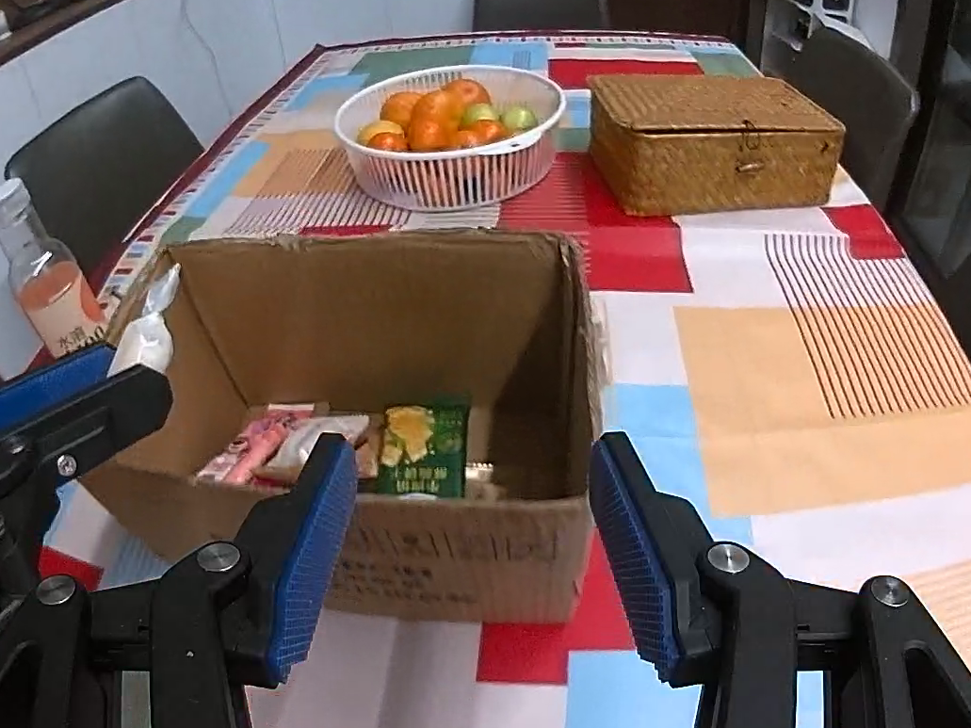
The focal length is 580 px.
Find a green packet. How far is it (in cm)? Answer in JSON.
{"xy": [424, 450], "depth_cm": 30.4}
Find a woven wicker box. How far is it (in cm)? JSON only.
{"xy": [680, 144], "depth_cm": 49.8}
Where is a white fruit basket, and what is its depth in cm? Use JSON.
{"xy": [461, 179], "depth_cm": 55.1}
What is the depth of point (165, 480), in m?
0.189
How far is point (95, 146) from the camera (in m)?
0.793
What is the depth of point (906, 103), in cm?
54.3
